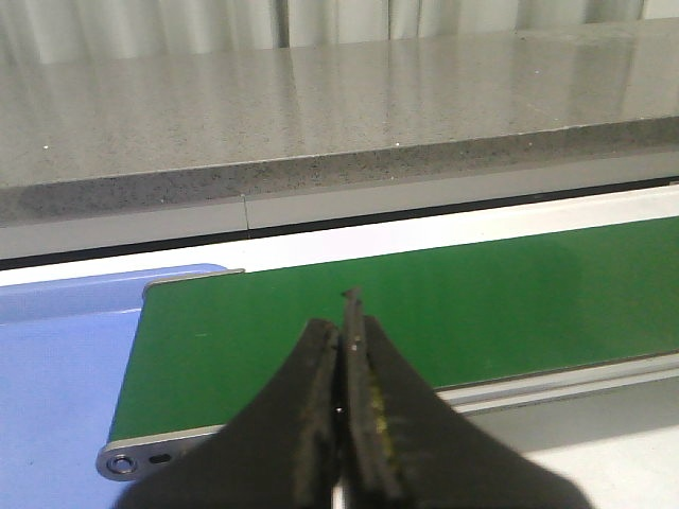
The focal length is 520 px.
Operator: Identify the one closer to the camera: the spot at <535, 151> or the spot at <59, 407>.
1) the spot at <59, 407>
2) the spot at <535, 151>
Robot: 1) the spot at <59, 407>
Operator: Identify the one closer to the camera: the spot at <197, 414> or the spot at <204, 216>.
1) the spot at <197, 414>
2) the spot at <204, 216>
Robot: 1) the spot at <197, 414>
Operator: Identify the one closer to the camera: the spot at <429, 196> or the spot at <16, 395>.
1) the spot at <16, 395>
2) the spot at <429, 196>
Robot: 1) the spot at <16, 395>
